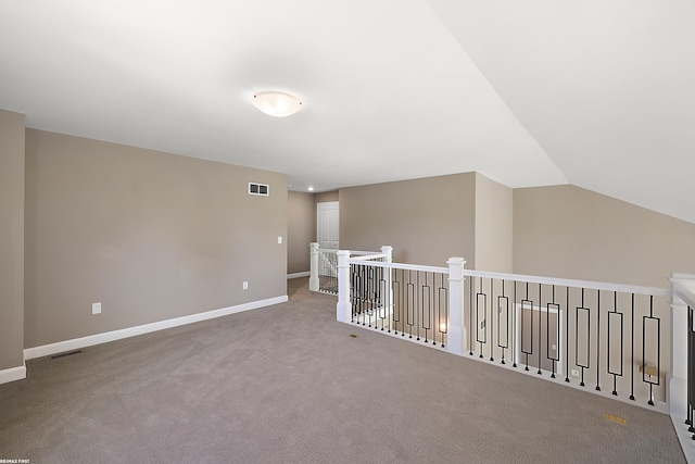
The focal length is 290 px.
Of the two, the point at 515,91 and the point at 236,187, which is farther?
the point at 236,187

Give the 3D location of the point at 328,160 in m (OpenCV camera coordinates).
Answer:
(-0.31, -1.17, 4.70)

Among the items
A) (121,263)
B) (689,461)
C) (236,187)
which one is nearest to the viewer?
(689,461)

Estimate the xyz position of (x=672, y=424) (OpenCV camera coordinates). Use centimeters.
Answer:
(234, 139, 207)

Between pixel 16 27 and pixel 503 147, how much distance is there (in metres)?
4.61

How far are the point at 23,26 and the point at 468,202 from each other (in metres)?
5.70

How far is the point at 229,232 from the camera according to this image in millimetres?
4957

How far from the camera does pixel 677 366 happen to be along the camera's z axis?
2.23 m

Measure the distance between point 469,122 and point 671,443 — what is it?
2923 millimetres

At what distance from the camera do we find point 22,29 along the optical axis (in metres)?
1.70

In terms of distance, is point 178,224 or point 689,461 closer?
point 689,461

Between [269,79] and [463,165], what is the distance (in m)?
3.80

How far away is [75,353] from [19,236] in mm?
1488

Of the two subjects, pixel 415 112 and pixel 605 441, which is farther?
pixel 415 112

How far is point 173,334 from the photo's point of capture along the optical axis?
3.97 metres

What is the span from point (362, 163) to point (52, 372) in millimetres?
4616

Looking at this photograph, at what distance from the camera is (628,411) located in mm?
2234

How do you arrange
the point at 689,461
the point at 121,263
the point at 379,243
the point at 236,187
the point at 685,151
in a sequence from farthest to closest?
the point at 379,243 → the point at 236,187 → the point at 121,263 → the point at 685,151 → the point at 689,461

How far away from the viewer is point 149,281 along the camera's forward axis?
4082mm

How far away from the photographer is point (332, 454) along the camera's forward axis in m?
1.85

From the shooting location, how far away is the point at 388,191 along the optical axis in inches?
261

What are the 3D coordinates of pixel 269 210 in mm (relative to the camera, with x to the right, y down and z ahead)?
(-1500, -420, 5555)

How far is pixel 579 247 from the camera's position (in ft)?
20.3
